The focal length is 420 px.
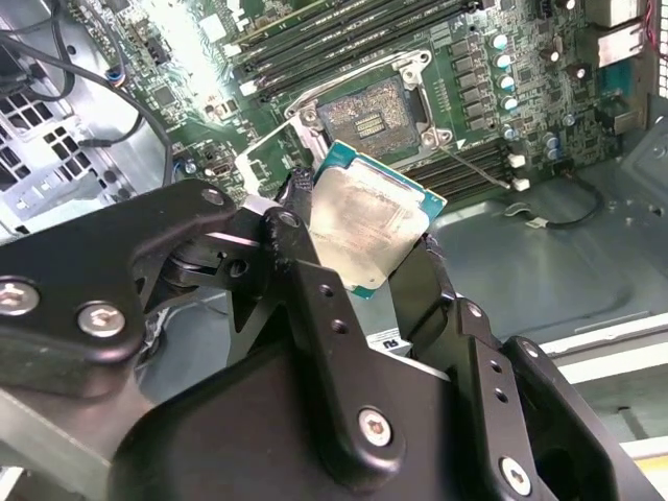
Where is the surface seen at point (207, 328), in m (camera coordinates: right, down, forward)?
(-0.103, 0.066, 0.342)

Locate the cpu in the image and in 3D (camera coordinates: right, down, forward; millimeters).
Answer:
[365, 214], at (12, -12, 142)

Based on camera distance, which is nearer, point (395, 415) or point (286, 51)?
point (395, 415)

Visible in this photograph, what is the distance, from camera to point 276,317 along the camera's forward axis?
0.090 meters

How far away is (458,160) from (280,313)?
244 millimetres

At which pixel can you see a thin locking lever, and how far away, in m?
(475, 167), 0.303 m

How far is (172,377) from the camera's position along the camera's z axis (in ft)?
1.009

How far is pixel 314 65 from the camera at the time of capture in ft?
0.868

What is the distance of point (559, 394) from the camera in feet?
0.316

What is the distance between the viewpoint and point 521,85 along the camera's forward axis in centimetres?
27.0

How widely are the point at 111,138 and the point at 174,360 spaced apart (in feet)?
0.580

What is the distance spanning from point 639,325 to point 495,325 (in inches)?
2.64

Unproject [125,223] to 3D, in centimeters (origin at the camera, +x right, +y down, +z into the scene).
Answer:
(-4.0, -0.5, 8.0)

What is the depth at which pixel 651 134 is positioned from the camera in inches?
9.42

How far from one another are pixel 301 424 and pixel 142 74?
0.278 m

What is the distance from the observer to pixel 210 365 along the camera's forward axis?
0.988 ft

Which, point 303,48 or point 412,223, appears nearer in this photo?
point 412,223

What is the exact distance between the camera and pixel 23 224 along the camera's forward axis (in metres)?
0.246

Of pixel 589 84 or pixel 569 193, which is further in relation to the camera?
pixel 569 193
